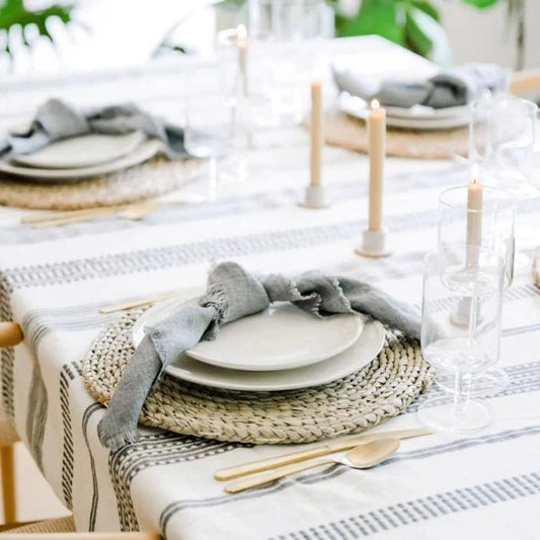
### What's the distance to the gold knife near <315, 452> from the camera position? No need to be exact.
The depth is 6 ft.

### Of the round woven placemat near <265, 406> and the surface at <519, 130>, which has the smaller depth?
It's the round woven placemat near <265, 406>.

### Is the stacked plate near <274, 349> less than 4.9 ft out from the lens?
nope

